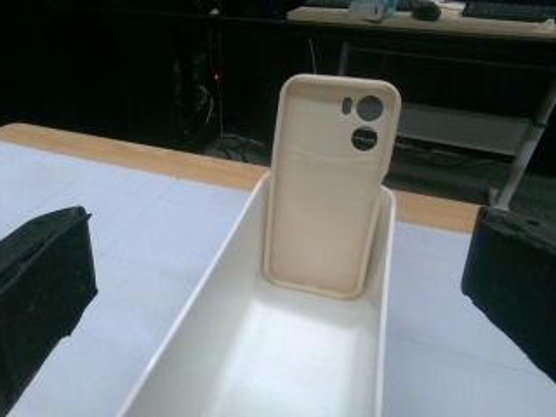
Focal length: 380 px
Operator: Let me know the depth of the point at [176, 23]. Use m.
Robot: Approximately 1.113 m
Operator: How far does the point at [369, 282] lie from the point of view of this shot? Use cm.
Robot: Approximately 31.0 cm
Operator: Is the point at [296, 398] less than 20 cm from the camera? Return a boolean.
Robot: False
